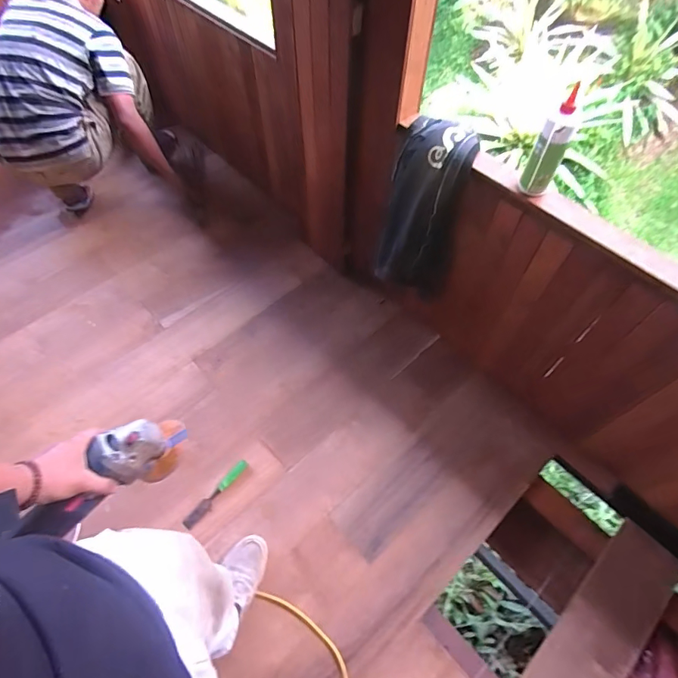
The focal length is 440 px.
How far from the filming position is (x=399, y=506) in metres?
1.25

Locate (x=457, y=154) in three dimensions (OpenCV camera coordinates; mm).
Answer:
(293, -455, 1081)

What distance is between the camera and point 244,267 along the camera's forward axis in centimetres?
170.0

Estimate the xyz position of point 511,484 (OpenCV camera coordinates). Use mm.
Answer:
(497, 418, 1257)

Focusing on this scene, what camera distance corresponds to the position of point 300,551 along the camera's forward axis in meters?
1.18

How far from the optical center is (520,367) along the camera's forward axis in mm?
1331

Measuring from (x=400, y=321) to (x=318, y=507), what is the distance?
69.7cm

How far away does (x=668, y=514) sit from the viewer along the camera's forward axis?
48.58 inches

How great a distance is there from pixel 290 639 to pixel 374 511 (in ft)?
1.23

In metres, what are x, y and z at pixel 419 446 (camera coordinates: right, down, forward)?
(0.247, 0.328, 1.342)

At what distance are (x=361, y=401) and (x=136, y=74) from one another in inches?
60.17

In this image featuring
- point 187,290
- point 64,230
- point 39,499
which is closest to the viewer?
point 39,499

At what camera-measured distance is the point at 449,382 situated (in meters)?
1.44

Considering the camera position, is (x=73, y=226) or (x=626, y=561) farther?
(x=73, y=226)

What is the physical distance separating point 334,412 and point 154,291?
83.3 centimetres

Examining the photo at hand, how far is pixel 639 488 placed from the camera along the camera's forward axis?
1.28m

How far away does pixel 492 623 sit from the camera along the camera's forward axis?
6.068ft

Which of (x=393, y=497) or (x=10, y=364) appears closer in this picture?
(x=393, y=497)

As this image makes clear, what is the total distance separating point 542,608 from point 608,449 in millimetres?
488

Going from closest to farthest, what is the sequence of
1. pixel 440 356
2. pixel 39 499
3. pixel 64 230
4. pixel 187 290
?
pixel 39 499, pixel 440 356, pixel 187 290, pixel 64 230

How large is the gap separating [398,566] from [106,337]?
1.26 metres

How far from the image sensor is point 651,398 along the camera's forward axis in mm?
1063

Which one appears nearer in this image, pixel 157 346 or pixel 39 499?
pixel 39 499
